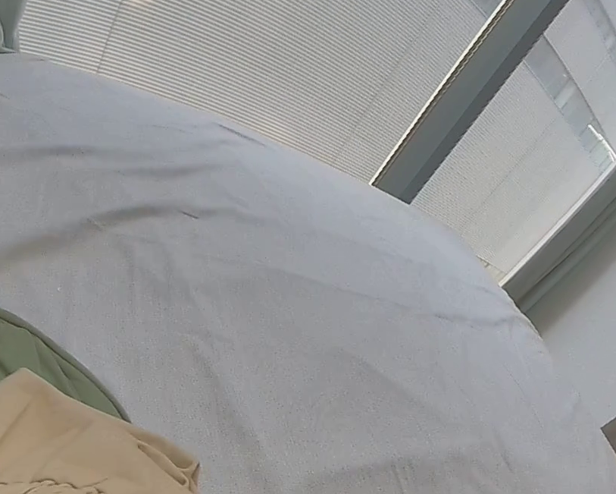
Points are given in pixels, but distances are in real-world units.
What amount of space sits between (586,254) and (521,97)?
0.899m

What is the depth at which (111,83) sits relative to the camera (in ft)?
2.811

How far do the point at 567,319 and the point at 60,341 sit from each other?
87.01 inches

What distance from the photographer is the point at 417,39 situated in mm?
1287

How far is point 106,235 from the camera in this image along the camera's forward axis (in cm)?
39.1

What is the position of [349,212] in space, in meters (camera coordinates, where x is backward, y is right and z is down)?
(-0.957, 0.098, -0.084)

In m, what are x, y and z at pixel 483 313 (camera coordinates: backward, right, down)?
(-0.973, 0.455, 0.150)

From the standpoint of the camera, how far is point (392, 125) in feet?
4.774

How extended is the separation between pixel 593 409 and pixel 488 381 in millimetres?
1546

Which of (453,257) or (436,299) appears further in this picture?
(453,257)

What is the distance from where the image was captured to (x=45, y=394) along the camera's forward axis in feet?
0.534

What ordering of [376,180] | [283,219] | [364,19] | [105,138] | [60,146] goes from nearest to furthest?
1. [60,146]
2. [105,138]
3. [283,219]
4. [364,19]
5. [376,180]

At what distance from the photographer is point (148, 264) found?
1.282 ft

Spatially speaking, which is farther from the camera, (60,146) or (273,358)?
(60,146)

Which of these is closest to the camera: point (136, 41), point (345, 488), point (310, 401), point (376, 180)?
point (345, 488)

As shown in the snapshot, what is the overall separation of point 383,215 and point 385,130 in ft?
1.540

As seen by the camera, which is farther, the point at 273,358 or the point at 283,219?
the point at 283,219

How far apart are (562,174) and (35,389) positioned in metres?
2.078

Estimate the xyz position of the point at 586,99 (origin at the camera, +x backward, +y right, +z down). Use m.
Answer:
(-1.505, 1.147, -0.683)

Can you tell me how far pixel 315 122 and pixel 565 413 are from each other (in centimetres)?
112.7

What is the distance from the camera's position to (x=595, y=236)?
175.0cm

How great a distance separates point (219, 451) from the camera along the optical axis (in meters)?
0.259

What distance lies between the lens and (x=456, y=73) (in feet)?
4.550
